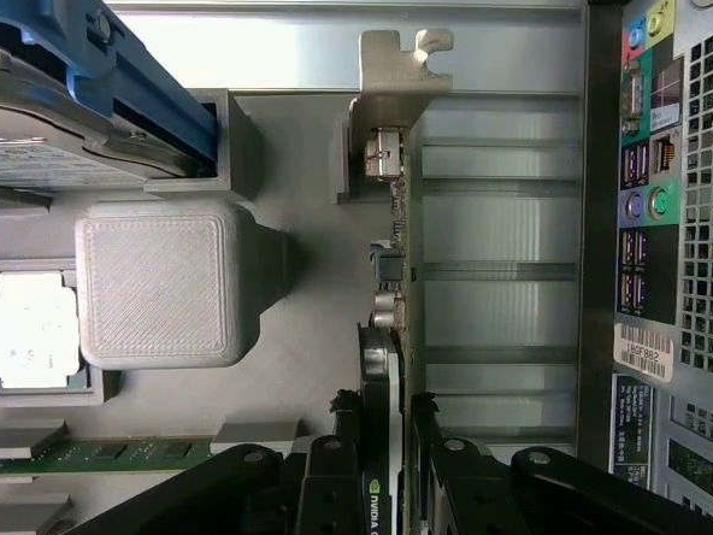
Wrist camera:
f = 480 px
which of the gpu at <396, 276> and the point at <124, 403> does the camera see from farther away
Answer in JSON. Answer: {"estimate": "point at <124, 403>"}
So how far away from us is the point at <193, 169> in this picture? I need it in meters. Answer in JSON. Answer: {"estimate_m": 0.173}
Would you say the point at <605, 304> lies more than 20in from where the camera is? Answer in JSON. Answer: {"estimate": false}
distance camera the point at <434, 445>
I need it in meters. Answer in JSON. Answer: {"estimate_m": 0.110}
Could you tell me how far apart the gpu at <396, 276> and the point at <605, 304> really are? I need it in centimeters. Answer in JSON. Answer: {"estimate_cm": 11.5}
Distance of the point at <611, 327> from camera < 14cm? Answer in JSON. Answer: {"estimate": false}
